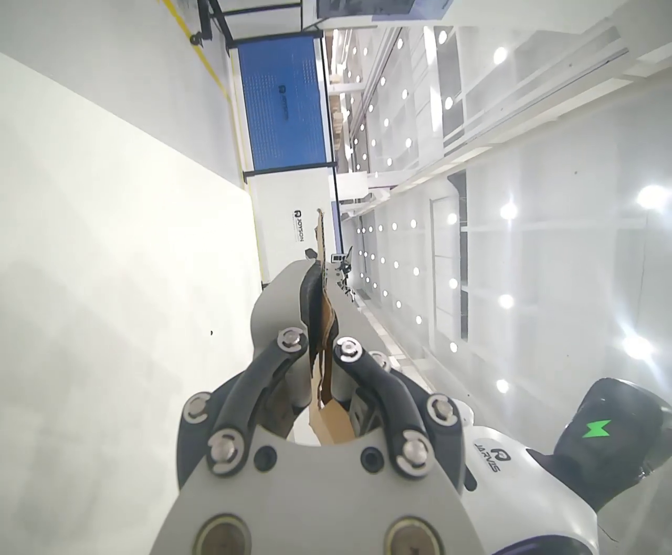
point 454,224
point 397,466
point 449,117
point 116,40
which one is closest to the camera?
point 397,466

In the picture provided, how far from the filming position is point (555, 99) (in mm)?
2809

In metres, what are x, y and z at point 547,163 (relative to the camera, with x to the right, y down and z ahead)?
(3.242, -1.700, 3.373)

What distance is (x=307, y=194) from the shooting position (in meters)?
3.213

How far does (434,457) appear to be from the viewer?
0.190 feet

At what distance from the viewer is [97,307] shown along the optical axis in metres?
0.187

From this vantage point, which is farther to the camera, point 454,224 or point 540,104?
point 454,224

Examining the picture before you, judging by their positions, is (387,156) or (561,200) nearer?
(561,200)

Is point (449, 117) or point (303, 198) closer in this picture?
point (303, 198)

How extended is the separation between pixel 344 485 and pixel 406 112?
22.598ft

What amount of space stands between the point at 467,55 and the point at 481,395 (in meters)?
5.979

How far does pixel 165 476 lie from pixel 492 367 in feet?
18.989

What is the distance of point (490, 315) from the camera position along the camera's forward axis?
183.39 inches

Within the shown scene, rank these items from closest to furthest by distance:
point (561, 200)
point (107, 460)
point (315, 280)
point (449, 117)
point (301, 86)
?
point (315, 280) < point (107, 460) < point (301, 86) < point (561, 200) < point (449, 117)

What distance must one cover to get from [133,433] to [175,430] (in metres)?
0.083

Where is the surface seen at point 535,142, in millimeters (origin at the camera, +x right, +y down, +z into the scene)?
(3176, -2061, 3491)

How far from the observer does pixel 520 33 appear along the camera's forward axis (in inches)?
116.10

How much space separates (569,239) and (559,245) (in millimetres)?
144

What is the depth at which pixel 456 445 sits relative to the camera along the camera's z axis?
0.064 metres

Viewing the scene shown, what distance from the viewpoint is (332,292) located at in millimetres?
117

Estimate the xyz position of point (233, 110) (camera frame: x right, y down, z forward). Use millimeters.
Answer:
(-1062, -2095, 2978)

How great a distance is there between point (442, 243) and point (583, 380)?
11.299 feet

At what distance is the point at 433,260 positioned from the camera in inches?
235.35
